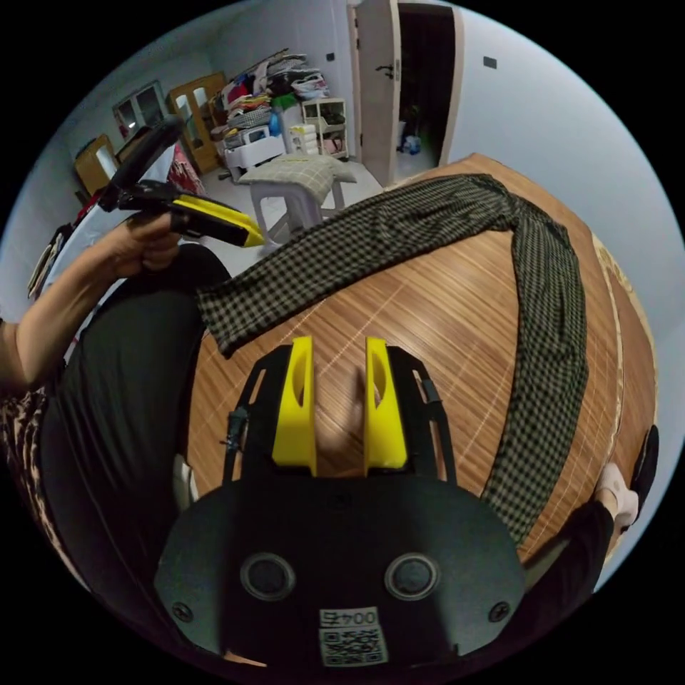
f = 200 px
1. the depth at the spot at [366, 488]? No need to be exact. Reply in plain English.
The camera is 5 cm from the spot at [366, 488].
2. Which sits in front relative to the camera, the spot at [448, 191] or the spot at [357, 422]? Reply in plain English.
Going with the spot at [357, 422].
3. Give an estimate of the distance between the spot at [444, 324] and the spot at [327, 280]. No need to be exact. Reply in plain English.
Looks like 18 cm.
4. What's the z-distance of the spot at [349, 429] from the camera? No need to be exact. Reply in plain English.
22 cm or so.
5. Tell me how far into the scene the spot at [225, 322] sits, measured from the camera. No need to be exact. Reply in plain English.
Its depth is about 27 cm.
6. In this picture, how far from the camera is the spot at [327, 280]? No need to be exact. Reply in plain English.
Estimated at 29 cm.
